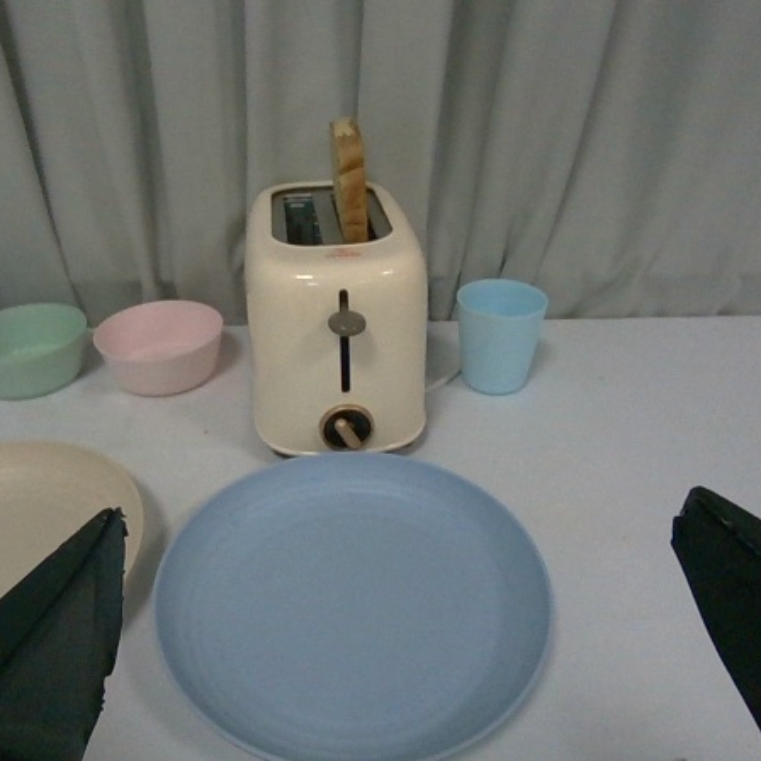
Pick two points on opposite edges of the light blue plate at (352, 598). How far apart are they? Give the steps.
True size ≈ 21.8 cm
Opposite edges: (155, 607), (551, 607)
Size in pixels = 551 - 155 = 396 px
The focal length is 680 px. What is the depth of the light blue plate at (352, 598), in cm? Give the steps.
Distance from the camera = focal length · true size / size in pixels = 680 · 21.8 / 396 = 37.4 cm
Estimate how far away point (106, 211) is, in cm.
62.3
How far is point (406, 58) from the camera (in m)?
0.544
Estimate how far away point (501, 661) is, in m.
0.352
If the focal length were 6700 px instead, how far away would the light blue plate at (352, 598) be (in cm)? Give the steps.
Distance from the camera = focal length · true size / size in pixels = 6700 · 21.8 / 396 = 368.8 cm
